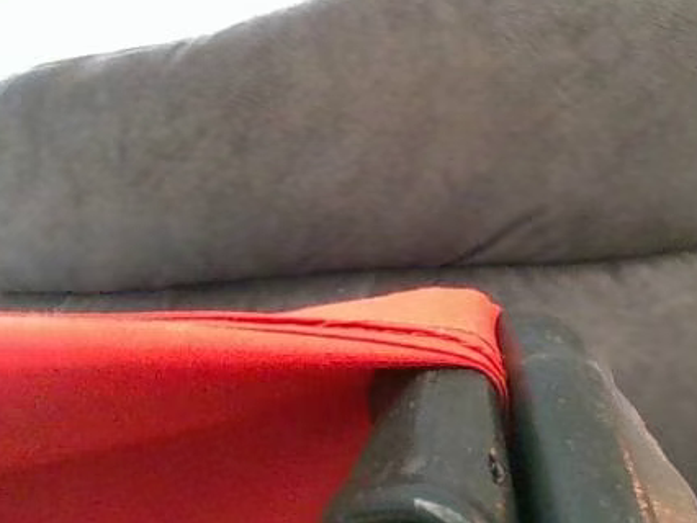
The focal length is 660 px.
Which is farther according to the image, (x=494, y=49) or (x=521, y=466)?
(x=494, y=49)

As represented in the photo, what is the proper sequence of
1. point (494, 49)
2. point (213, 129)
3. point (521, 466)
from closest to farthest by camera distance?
point (521, 466) → point (494, 49) → point (213, 129)

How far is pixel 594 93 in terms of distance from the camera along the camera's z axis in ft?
1.315

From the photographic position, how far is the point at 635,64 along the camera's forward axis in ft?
1.302

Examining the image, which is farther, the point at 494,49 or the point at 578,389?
the point at 494,49

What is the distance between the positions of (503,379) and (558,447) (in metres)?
0.011

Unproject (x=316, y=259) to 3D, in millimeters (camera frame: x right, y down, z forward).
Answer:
(-24, -2, 492)

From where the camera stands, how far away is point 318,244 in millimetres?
483

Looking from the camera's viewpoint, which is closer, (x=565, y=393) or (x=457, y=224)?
(x=565, y=393)

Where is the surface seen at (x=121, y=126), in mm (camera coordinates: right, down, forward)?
(-172, -102, 512)

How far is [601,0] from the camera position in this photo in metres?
0.397

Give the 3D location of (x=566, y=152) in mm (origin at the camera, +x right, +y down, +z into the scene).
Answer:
(136, -68, 411)

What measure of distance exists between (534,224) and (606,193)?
0.160 feet

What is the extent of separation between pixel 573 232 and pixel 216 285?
0.923 feet

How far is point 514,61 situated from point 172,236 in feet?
0.928

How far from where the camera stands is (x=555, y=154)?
0.412 m

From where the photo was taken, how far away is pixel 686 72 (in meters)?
0.400

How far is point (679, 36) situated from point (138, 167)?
382 millimetres

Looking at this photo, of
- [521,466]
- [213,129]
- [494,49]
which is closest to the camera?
[521,466]

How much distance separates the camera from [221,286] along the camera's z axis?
1.772 feet

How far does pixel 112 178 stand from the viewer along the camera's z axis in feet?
1.707

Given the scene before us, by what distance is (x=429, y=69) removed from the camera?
1.387 ft

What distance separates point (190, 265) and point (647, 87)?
1.155ft
